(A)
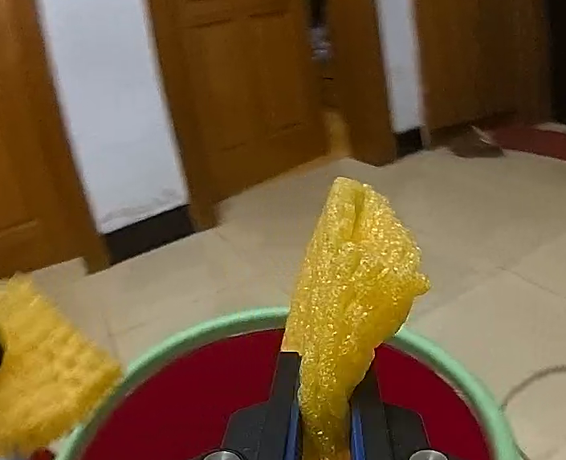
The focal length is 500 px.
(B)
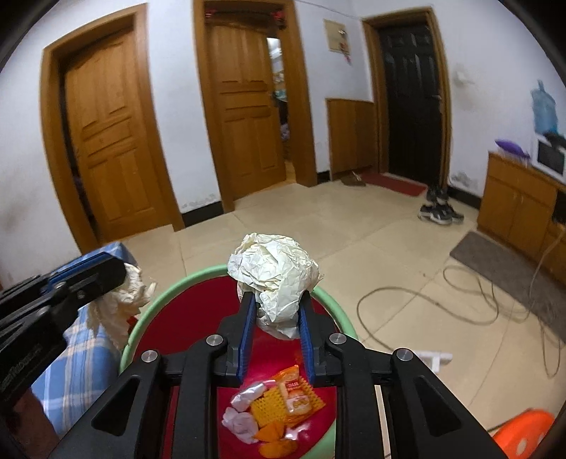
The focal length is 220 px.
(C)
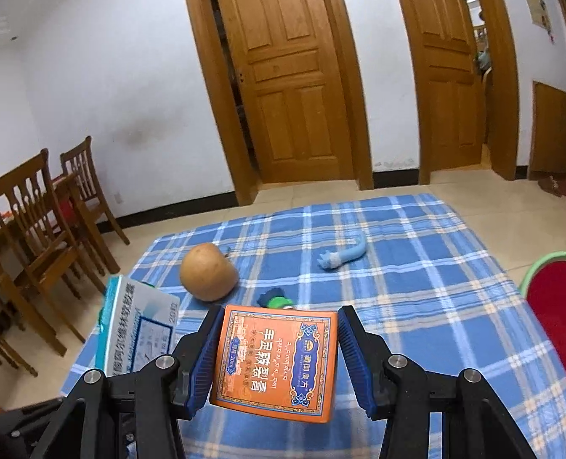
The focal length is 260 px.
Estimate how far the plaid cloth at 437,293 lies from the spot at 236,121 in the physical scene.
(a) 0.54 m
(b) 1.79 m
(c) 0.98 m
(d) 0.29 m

b

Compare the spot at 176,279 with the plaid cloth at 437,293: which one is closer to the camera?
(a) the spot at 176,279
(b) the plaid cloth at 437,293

b

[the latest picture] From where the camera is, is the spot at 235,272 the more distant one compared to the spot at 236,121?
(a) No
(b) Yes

a

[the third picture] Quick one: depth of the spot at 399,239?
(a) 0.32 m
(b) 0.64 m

a

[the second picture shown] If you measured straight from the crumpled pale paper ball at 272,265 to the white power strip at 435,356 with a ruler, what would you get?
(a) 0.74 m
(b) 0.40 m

a

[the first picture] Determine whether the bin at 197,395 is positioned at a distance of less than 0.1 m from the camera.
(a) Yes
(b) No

b

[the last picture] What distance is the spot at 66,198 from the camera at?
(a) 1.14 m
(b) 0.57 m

a

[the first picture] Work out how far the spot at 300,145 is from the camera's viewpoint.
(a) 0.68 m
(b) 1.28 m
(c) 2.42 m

c

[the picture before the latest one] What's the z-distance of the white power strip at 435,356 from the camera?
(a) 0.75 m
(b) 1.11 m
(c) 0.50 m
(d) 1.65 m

c

